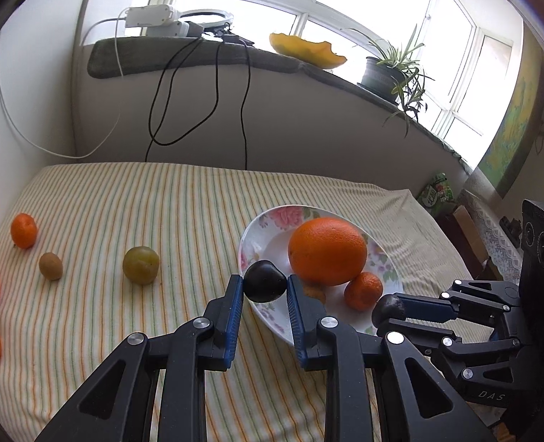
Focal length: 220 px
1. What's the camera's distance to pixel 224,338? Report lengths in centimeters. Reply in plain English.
Looks like 7.1 cm.
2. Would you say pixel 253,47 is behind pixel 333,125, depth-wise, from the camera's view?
No.
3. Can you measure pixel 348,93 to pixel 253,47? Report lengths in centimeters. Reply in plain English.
The distance is about 23.8 cm.
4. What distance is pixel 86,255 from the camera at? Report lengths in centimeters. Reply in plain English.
15.2 cm, roughly.
